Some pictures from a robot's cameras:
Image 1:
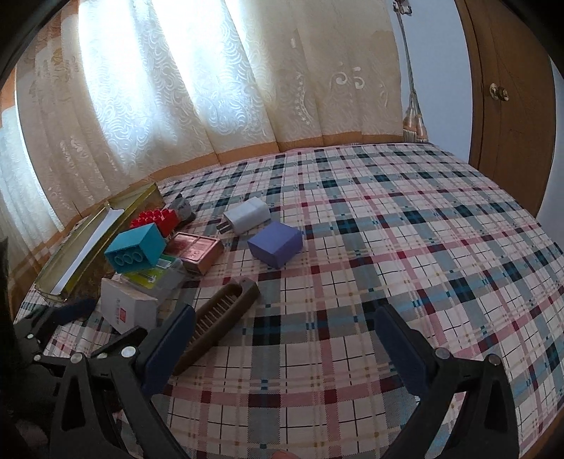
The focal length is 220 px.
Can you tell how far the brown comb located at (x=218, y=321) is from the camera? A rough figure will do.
15 centimetres
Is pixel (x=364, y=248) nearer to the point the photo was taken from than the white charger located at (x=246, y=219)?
Yep
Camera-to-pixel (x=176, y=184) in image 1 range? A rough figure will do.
46 centimetres
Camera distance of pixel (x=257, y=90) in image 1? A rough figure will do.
36 centimetres
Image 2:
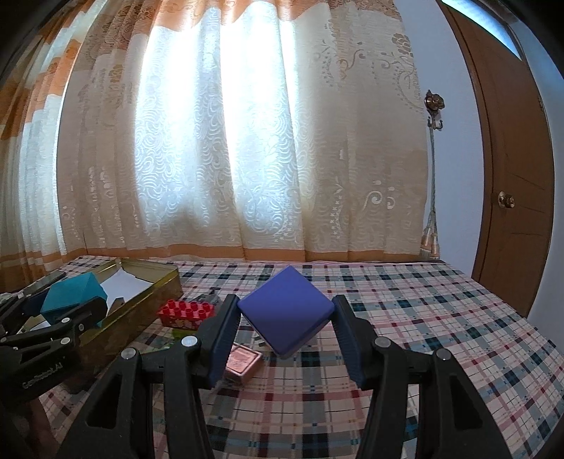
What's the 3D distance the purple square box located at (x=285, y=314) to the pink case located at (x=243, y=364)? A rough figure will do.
13 centimetres
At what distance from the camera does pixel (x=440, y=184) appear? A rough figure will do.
49 centimetres
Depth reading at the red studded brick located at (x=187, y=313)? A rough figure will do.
21 centimetres
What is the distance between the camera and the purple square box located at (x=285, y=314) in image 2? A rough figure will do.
10 centimetres
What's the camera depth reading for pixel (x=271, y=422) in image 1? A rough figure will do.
10 centimetres
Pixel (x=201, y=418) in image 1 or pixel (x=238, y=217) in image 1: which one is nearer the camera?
Pixel (x=201, y=418) in image 1
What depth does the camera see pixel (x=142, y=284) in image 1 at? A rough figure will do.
17 centimetres
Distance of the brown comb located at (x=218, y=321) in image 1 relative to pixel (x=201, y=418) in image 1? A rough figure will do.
7 centimetres
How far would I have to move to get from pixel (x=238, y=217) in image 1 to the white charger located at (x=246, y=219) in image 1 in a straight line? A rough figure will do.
1 centimetre
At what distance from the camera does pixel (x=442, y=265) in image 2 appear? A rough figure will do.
45 centimetres
